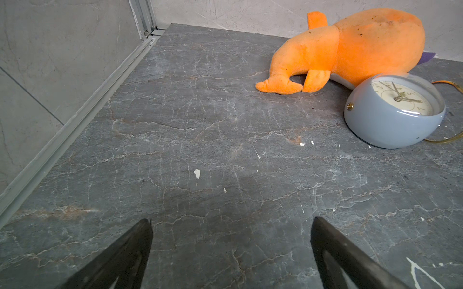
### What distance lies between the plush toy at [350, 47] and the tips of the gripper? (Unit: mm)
265 millimetres

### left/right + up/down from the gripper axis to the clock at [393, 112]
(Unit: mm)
174 millimetres right; 33 millimetres up

